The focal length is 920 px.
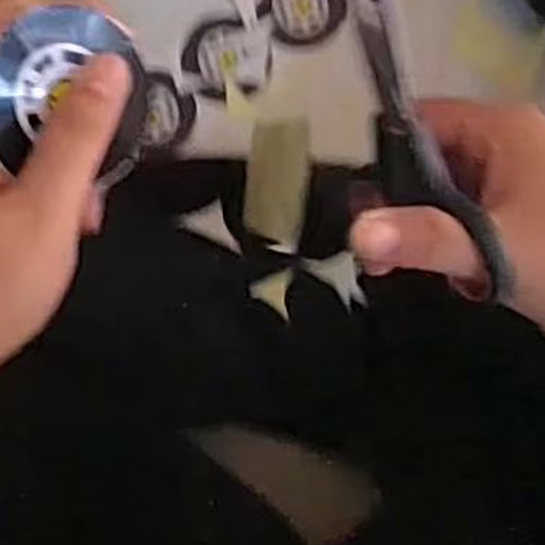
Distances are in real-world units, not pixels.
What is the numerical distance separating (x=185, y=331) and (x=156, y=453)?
0.07 metres

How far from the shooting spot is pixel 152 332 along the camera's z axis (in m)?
0.51

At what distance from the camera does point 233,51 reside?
53.6 centimetres

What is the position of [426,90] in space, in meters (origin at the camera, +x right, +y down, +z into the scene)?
(0.094, -0.112, 0.568)

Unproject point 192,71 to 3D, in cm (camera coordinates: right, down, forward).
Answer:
(-4.7, -11.8, 53.5)

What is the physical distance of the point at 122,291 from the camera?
1.649 ft

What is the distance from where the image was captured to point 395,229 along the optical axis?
27.1cm

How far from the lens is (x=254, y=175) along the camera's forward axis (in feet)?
1.61

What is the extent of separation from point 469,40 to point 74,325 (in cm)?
28.7

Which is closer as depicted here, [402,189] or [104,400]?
[402,189]

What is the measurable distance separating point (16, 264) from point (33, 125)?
42mm

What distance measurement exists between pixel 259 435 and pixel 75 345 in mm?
110

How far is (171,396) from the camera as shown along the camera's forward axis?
50.4cm

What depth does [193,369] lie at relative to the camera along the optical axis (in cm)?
50.5

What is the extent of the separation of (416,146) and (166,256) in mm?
242

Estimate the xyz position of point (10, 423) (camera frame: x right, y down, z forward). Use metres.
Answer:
(-0.138, 0.080, 0.483)

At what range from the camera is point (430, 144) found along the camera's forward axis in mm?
286

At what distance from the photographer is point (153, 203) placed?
0.50 m

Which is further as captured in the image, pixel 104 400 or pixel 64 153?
pixel 104 400

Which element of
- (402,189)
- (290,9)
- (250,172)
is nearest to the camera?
(402,189)

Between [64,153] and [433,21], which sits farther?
[433,21]

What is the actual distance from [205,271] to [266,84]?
12.0cm

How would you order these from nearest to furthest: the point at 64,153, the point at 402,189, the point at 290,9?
the point at 64,153 < the point at 402,189 < the point at 290,9
